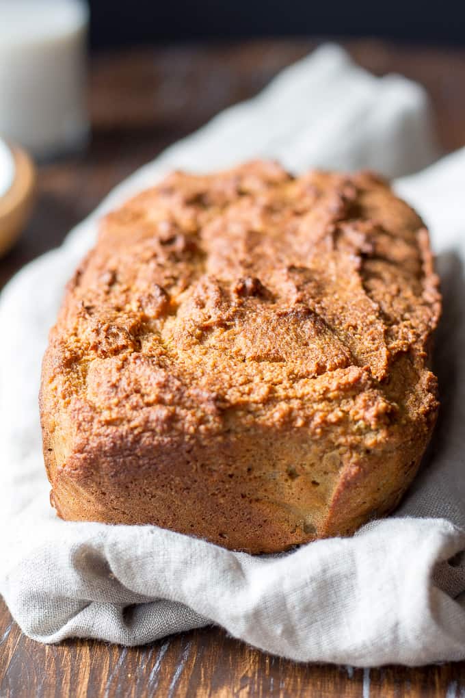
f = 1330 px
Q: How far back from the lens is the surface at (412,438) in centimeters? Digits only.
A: 41
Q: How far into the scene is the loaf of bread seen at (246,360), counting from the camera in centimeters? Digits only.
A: 42
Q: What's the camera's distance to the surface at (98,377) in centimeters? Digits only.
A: 41
